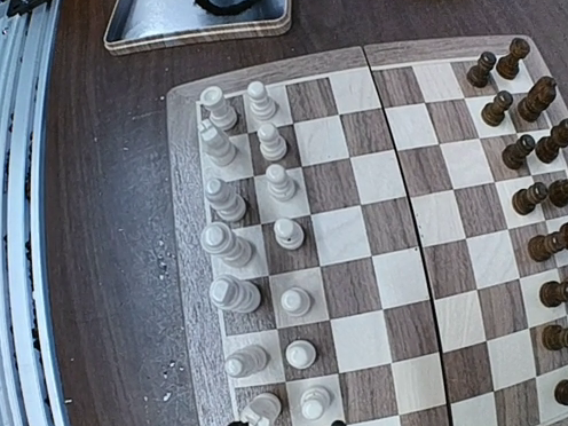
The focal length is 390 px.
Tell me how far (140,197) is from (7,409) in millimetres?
213

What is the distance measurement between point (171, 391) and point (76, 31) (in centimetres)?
35.1

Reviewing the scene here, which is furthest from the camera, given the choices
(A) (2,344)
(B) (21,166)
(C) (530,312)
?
(B) (21,166)

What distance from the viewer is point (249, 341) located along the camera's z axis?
0.691ft

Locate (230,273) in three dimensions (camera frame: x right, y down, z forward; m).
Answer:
(-0.031, 0.035, 0.223)

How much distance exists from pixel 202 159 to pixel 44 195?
15.3 cm

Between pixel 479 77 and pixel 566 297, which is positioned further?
pixel 479 77

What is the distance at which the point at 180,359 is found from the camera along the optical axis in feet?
0.77

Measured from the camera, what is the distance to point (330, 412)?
0.638 ft

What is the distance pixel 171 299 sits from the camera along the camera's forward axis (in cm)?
24.7

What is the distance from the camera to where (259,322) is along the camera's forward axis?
213 millimetres

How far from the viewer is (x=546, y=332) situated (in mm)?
186

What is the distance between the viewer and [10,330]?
258 mm

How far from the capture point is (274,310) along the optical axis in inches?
8.41

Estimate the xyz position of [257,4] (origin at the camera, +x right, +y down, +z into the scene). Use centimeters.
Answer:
(-2.3, -18.0, 30.3)

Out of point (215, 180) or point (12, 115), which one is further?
point (12, 115)

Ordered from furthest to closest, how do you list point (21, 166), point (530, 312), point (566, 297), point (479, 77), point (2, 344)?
point (21, 166) → point (2, 344) → point (479, 77) → point (530, 312) → point (566, 297)

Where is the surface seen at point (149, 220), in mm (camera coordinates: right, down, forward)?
(-95, 5, 264)

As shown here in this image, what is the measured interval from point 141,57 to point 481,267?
0.31 metres

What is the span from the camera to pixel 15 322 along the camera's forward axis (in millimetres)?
255

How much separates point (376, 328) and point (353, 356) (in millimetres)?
20

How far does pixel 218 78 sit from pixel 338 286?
0.16m
